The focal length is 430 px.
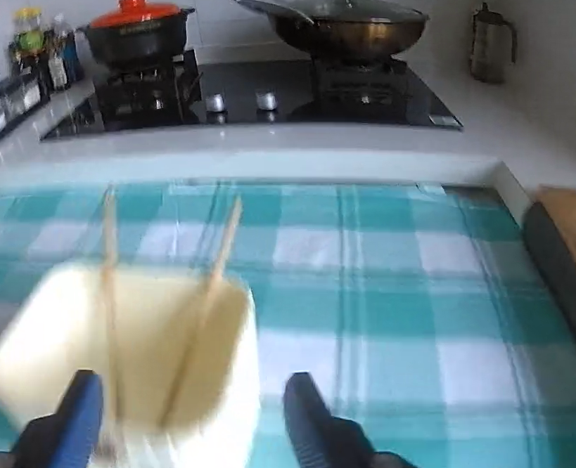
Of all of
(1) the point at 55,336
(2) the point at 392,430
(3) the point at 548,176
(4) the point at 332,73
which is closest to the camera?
(1) the point at 55,336

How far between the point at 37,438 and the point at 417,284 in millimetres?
449

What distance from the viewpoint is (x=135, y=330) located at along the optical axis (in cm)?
30.5

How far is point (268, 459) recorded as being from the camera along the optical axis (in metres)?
0.31

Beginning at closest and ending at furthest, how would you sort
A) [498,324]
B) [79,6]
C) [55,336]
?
[55,336] < [498,324] < [79,6]

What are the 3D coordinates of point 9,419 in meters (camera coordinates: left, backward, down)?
(0.254, -0.316, 0.176)

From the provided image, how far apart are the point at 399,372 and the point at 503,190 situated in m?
0.36

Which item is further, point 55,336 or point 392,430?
point 392,430

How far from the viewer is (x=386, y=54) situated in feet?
2.44

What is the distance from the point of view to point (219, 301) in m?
0.29

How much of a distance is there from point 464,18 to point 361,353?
998 millimetres

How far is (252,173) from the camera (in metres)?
0.64

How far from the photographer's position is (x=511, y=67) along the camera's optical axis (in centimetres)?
90.6

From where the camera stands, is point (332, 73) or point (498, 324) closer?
point (498, 324)

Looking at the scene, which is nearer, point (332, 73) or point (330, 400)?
point (330, 400)

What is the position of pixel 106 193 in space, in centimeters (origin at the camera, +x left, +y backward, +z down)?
(28.1, -63.3, -6.6)

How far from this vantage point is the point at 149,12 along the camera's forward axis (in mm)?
747

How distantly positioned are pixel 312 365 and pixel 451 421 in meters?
0.14

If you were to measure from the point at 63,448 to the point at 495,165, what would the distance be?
0.67m

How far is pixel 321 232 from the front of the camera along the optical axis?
1.802 feet

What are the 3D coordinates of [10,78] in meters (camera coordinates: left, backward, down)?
(0.635, -0.825, -0.391)

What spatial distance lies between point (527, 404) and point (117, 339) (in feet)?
1.22

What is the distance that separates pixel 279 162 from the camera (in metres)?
0.62
